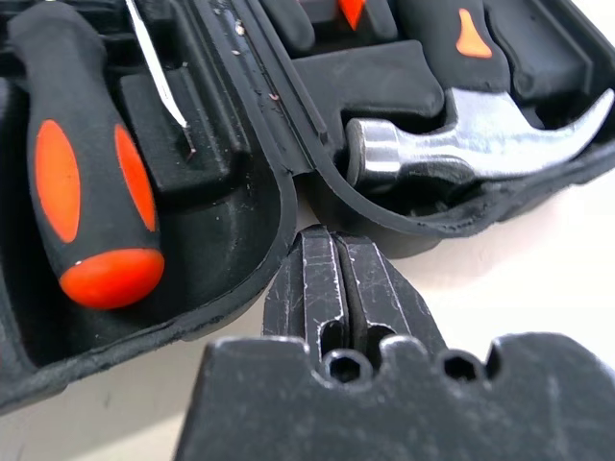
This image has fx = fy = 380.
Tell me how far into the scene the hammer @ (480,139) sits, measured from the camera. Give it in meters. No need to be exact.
approximately 0.13 meters
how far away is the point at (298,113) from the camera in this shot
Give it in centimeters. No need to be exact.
approximately 12 centimeters
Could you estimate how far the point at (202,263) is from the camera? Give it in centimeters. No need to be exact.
approximately 12 centimeters
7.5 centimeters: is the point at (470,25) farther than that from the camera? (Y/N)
Y
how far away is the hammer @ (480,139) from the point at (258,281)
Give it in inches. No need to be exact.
approximately 4 inches
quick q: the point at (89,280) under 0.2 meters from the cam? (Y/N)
Y
